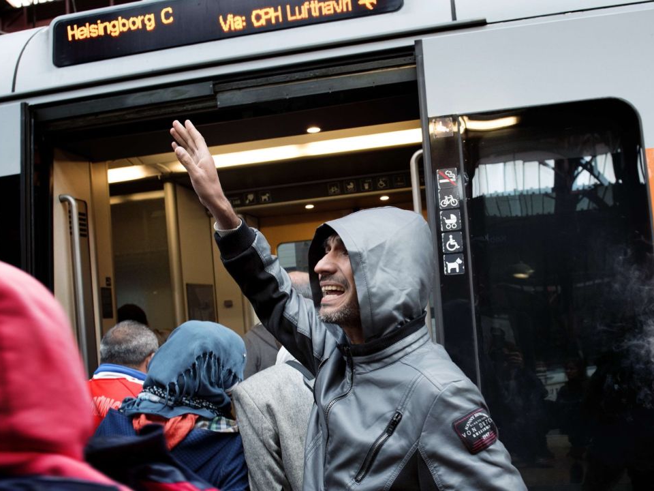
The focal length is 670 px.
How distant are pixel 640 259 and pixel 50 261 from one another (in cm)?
280

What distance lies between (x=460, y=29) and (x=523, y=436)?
1.74 meters

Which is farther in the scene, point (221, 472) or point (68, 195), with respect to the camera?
point (68, 195)

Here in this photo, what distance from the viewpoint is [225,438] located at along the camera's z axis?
2.08m

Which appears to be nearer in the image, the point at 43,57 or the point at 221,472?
the point at 221,472

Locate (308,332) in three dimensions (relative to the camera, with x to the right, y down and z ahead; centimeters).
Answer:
(-6, 27, 209)

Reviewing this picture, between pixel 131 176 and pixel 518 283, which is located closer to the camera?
pixel 518 283

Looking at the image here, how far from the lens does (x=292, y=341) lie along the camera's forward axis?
212 cm

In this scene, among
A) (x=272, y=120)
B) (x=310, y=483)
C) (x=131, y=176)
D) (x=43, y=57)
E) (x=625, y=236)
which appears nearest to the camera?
(x=310, y=483)

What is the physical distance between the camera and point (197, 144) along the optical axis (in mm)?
2106

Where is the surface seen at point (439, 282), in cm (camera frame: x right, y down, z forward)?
(46, 15, 275)

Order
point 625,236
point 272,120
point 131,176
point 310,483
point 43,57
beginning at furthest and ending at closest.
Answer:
point 131,176 → point 272,120 → point 43,57 → point 625,236 → point 310,483

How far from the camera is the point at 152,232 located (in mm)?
6166

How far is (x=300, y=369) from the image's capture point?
2.35 metres

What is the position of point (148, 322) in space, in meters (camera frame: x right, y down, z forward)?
(-1.55, 0.67, 5.89)

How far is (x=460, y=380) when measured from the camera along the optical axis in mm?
1600

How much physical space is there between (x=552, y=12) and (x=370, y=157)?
2.90m

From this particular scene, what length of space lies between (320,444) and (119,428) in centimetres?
66

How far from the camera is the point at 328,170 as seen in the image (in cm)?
606

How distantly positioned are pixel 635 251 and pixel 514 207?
511mm

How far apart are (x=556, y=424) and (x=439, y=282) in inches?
29.1

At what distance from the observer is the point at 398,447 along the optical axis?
1.58 meters

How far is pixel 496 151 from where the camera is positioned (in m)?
2.82
